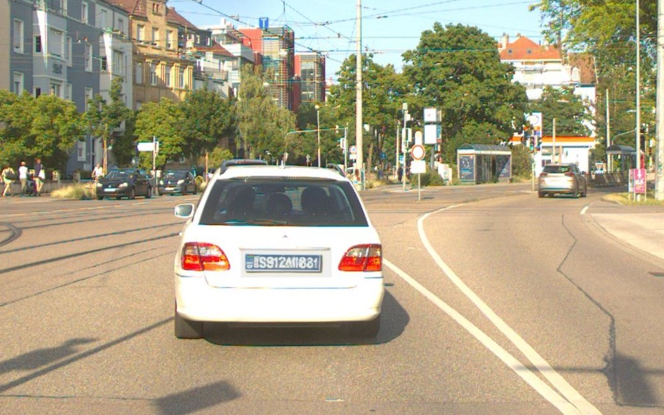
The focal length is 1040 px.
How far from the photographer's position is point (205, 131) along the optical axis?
7878 cm

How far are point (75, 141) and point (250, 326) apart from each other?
205ft

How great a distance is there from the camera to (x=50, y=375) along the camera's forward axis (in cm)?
781

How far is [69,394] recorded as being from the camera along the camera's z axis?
7.13 metres

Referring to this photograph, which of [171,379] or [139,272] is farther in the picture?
[139,272]

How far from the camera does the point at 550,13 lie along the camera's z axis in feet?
160

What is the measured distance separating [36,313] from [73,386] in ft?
12.5

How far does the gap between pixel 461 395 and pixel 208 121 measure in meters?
73.5

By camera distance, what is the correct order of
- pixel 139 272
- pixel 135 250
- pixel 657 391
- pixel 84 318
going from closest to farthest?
1. pixel 657 391
2. pixel 84 318
3. pixel 139 272
4. pixel 135 250

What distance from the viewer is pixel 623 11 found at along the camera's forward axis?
4424 cm

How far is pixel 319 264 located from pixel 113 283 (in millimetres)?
6038

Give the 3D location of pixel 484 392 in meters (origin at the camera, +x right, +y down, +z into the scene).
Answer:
(1.06, 1.22, 7.25)

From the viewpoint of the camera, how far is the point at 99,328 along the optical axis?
9.86m

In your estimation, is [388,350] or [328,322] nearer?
[328,322]

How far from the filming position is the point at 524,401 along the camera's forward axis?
6895 mm

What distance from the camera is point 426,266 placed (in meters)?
15.8

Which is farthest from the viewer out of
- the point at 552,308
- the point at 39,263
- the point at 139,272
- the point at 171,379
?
the point at 39,263

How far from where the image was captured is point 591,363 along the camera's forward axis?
27.0ft

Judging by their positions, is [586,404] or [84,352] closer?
[586,404]

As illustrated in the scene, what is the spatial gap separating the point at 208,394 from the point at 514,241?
14255 millimetres

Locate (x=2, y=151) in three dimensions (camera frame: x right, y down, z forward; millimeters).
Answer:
(-17906, -2952, 57754)

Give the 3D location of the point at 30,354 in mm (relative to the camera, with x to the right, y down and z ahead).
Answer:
(-2414, 1122, 8587)

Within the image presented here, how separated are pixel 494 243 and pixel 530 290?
7.21 metres
